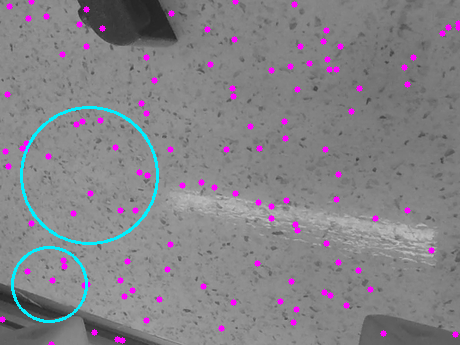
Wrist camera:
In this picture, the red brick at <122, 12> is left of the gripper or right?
Left.
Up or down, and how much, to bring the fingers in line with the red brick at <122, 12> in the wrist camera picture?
Up by 7.9 centimetres.
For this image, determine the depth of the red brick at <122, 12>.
About 13.9 centimetres.
